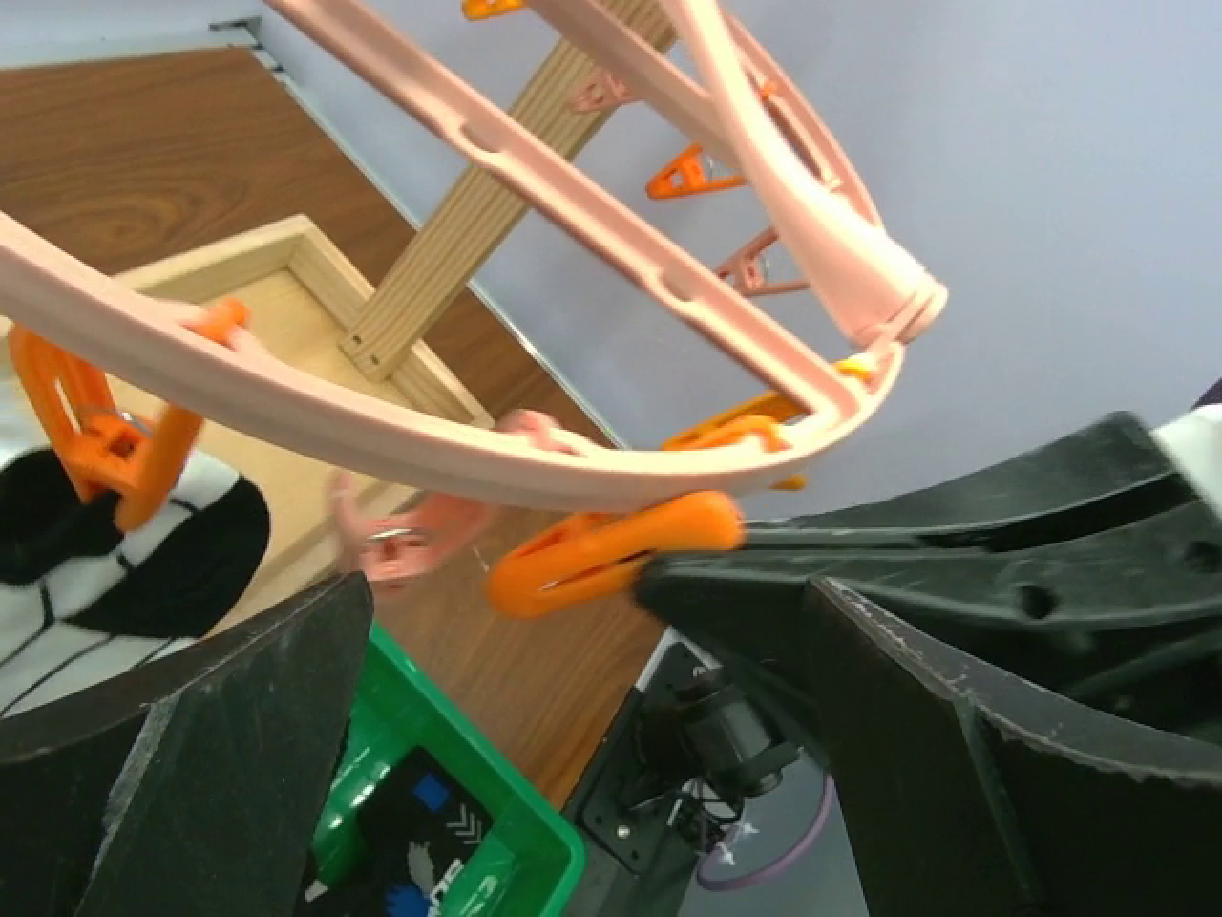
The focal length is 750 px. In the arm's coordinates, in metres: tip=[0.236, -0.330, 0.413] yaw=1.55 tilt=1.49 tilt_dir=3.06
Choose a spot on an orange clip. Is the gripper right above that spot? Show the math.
Orange clip: pixel (583, 558)
Where the gripper would land: (189, 853)
Gap right in the image ≈ 0.002 m
Gap up in the image ≈ 0.009 m
Image right, in the arm's axes = (cos(yaw), sin(yaw)) = (cos(1.55), sin(1.55)) = (0.021, 1.000)
Image up, in the arm's axes = (-sin(yaw), cos(yaw)) = (-1.000, 0.021)
Move = gap right * image right + gap up * image up = 0.002 * (0.021, 1.000) + 0.009 * (-1.000, 0.021) = (-0.009, 0.002) m
Target = tip + move = (0.236, -0.330) + (-0.009, 0.002) = (0.227, -0.328) m
Distance to move = sqrt((-0.009)^2 + 0.002^2) = 0.009 m
Lined up (within 0.02 m)? 0.009 < 0.02, so yes
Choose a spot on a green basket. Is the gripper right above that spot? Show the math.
Green basket: pixel (524, 870)
Where the gripper would land: (189, 853)
Gap right in the image ≈ 0.205 m
Gap up in the image ≈ 0.006 m, ignoring height (the point only appears below the landing spot because of the viewpoint)
Image right, in the arm's axes = (cos(yaw), sin(yaw)) = (cos(1.55), sin(1.55)) = (0.021, 1.000)
Image up, in the arm's axes = (-sin(yaw), cos(yaw)) = (-1.000, 0.021)
Move = gap right * image right + gap up * image up = 0.205 * (0.021, 1.000) + 0.006 * (-1.000, 0.021) = (-0.002, 0.205) m
Target = tip + move = (0.236, -0.330) + (-0.002, 0.205) = (0.234, -0.125) m
Distance to move = sqrt((-0.002)^2 + 0.205^2) = 0.205 m
Lined up (within 0.02 m)? 0.205 >= 0.02, so no
